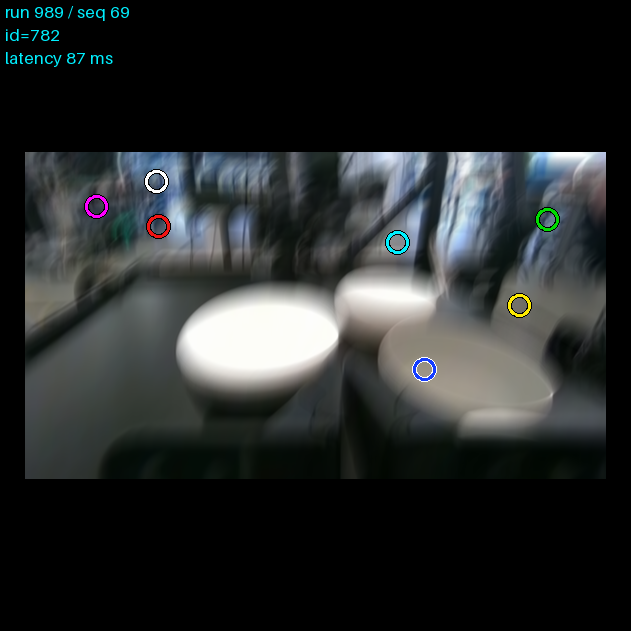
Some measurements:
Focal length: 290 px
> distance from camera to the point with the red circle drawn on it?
5.27 m.
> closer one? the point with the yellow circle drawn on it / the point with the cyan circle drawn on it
The point with the yellow circle drawn on it.
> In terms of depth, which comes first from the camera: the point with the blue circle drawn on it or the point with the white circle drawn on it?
The point with the blue circle drawn on it.
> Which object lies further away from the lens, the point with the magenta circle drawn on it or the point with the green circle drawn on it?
The point with the magenta circle drawn on it.
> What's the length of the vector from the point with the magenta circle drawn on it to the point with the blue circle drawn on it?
5.56 m.
